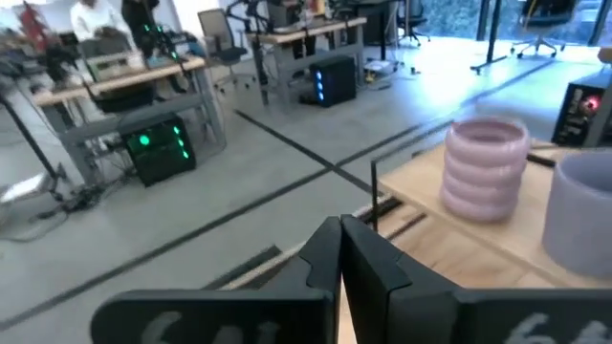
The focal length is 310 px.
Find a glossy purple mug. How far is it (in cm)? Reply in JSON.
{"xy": [479, 167], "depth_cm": 33.9}
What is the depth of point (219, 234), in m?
1.850
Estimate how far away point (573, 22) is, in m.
3.664
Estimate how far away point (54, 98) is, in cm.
204.5
